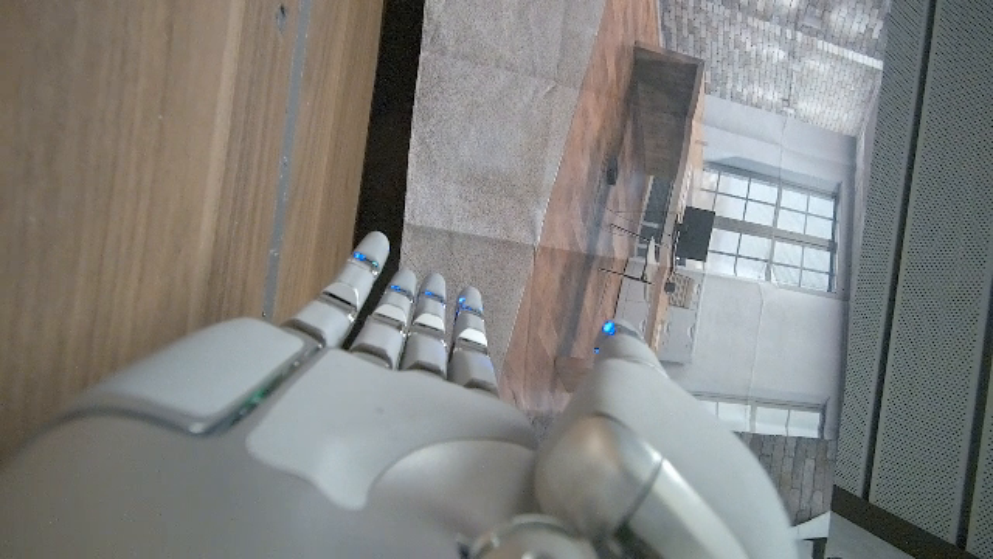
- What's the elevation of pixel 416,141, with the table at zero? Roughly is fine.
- It's 3 inches up.
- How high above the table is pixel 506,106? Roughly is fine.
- Its height is 7 inches.
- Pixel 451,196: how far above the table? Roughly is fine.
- It's 5 inches up.
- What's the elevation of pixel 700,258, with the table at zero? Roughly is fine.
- Its height is 21 inches.
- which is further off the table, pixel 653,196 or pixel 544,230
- Pixel 653,196 is higher.
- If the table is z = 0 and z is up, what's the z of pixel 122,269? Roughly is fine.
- It's 0 inches up.
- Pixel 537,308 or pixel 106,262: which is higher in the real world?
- Pixel 537,308 is higher.
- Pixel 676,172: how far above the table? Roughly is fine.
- Its height is 19 inches.
